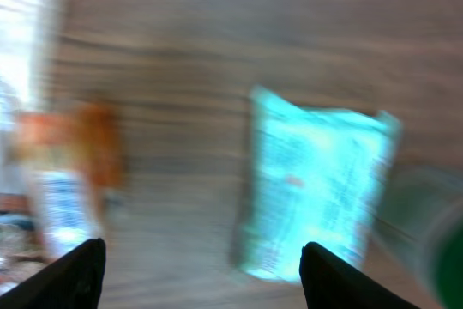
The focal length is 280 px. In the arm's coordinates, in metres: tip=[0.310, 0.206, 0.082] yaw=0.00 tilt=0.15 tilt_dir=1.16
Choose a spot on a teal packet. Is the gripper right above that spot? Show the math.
Teal packet: pixel (322, 149)
Spot straight below the gripper: (197, 168)
Offset right in the image ~ 0.079 m
Offset up in the image ~ 0.014 m
Image right, in the arm's axes = (cos(yaw), sin(yaw)) = (cos(0.00), sin(0.00)) = (1.000, 0.000)
Image up, in the arm's axes = (-sin(yaw), cos(yaw)) = (0.000, 1.000)
Move = offset right * image right + offset up * image up = 0.079 * (1.000, 0.000) + 0.014 * (0.000, 1.000) = (0.079, 0.014) m
New position = tip + move = (0.310, 0.206) + (0.079, 0.014) = (0.389, 0.220) m
Length of the move = sqrt(0.079**2 + 0.014**2) = 0.080 m
Lined up (within 0.02 m)? 0.080 >= 0.02, so no
